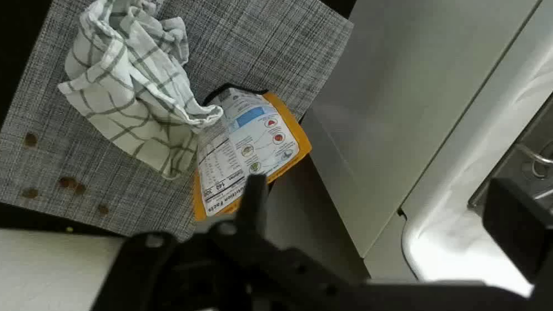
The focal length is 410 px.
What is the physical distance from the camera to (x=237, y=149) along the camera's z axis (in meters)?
0.462

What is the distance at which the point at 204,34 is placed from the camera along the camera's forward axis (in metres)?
0.495

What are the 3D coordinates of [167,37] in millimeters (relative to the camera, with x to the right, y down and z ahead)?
(-123, -135, 468)

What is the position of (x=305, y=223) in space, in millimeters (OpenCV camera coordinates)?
(59, 137, 823)

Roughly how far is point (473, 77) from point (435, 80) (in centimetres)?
6.3

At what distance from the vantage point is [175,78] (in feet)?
1.487

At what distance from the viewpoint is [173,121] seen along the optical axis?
51.4cm

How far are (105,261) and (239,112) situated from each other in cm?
32.1

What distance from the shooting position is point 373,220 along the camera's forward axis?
0.625 metres

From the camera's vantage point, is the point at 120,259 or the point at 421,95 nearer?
the point at 120,259

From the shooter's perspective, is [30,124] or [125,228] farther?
[125,228]

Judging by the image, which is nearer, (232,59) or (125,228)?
(232,59)

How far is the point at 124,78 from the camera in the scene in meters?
0.427

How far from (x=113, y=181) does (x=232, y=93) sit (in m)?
0.217

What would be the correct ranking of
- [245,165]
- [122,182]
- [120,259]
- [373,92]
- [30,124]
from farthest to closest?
[373,92], [122,182], [30,124], [245,165], [120,259]

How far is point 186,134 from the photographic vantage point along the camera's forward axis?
1.783 ft

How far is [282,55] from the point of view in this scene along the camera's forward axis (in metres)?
0.533

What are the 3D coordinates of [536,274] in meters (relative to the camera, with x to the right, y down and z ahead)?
(0.083, 0.038, 0.126)

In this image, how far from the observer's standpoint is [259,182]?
147 millimetres

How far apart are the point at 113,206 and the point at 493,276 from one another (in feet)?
1.919

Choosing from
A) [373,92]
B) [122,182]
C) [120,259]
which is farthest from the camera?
[373,92]

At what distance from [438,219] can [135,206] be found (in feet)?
1.435

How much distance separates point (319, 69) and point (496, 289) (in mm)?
488
